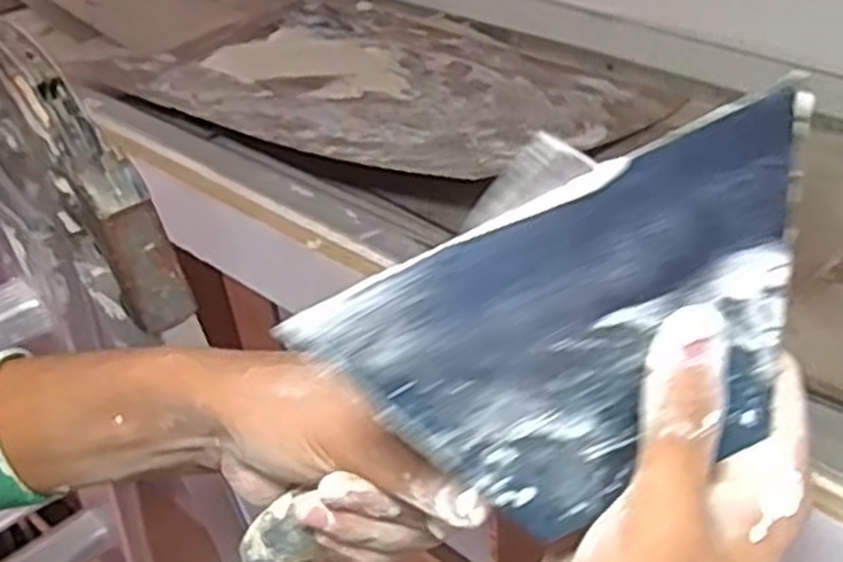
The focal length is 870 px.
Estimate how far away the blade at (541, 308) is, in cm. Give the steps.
Edge pixels: (285, 347), (810, 91)
Physical size: about 16.6 cm
Size in the image = sqrt((810 - 285)^2 + (347 - 91)^2) = 584 px
Distance = focal length * physical size / size in the image = 870 * 16.6 / 584 = 24.7 cm
